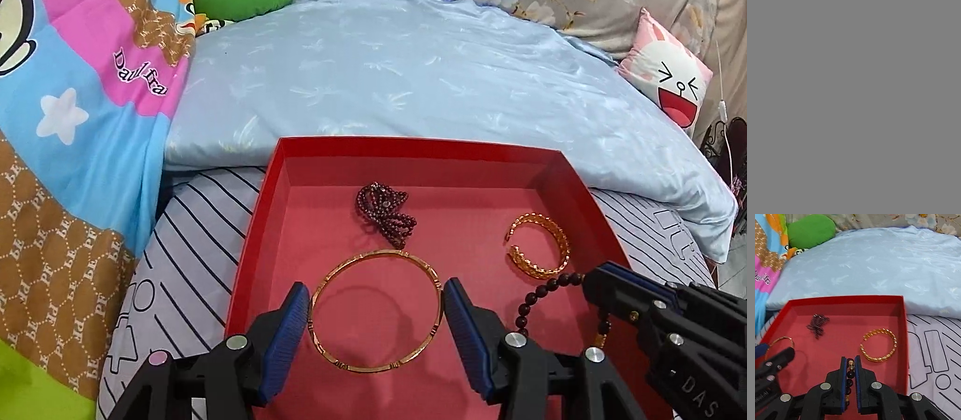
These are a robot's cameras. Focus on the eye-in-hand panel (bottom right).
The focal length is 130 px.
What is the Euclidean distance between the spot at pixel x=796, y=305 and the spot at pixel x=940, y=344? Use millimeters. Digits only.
295

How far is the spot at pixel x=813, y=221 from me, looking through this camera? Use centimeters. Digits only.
67

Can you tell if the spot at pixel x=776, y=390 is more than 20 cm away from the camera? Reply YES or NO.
NO

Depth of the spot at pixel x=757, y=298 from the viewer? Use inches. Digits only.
13

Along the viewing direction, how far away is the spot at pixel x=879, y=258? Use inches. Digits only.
14

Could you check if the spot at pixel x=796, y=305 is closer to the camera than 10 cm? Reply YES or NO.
NO

